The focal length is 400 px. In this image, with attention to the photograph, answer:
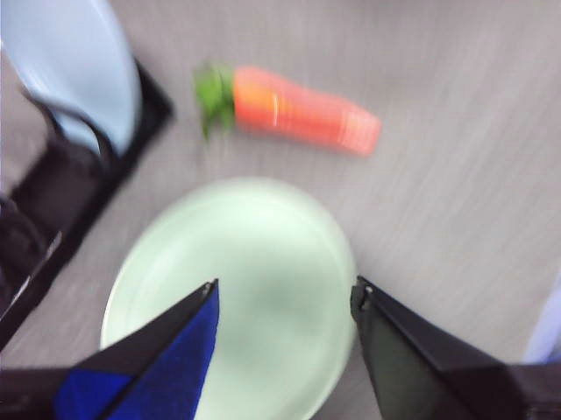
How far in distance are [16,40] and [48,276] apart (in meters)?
0.250

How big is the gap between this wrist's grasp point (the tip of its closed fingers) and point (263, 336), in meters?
0.197

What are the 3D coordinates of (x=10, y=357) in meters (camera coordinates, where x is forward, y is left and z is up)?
(0.375, 0.261, -0.139)

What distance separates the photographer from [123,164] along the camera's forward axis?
406mm

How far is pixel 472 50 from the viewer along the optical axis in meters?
0.358

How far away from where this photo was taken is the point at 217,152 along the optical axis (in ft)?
1.305

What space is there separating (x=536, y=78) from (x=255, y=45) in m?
0.276

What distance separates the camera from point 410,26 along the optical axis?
388 millimetres

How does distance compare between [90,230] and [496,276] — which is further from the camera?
[90,230]

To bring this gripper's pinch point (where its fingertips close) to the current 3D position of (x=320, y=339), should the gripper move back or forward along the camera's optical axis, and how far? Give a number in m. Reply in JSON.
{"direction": "forward", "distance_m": 0.171}

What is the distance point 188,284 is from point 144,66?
0.290 metres

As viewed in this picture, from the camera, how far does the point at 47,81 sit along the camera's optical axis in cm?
42.9

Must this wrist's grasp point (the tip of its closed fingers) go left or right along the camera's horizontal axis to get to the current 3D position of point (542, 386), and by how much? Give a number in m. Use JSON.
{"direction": "right", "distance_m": 0.033}

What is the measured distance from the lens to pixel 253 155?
38.4 cm

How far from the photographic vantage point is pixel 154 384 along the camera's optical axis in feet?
0.272

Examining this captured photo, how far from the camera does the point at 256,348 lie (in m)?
0.305

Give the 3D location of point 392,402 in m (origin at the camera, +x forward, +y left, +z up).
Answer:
(0.100, -0.026, -0.048)

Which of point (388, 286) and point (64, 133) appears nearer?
point (388, 286)

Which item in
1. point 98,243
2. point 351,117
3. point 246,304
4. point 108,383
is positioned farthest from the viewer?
point 98,243

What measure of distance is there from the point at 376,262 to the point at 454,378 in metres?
0.238

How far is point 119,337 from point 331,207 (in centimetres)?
20.3

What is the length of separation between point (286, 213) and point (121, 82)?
0.190 meters

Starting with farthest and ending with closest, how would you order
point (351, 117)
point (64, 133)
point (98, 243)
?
point (64, 133) → point (98, 243) → point (351, 117)

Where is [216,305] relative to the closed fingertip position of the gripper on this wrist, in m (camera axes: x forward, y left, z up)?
(0.005, 0.024, -0.001)

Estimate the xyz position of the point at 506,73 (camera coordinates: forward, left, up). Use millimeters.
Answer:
(339, -186, 116)

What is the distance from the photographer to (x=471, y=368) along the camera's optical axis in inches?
2.77

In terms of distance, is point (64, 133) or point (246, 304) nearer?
point (246, 304)
